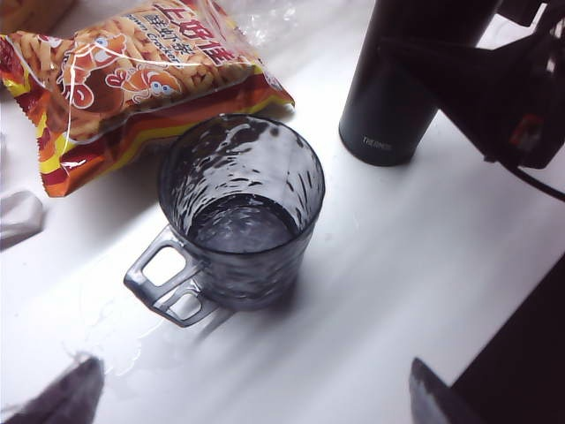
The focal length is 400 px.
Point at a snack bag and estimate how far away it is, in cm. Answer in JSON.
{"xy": [138, 77], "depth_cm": 24.6}
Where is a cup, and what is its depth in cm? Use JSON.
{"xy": [242, 189], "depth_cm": 25.0}
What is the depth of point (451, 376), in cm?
24.4
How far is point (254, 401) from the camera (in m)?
0.228
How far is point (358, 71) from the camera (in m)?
0.266
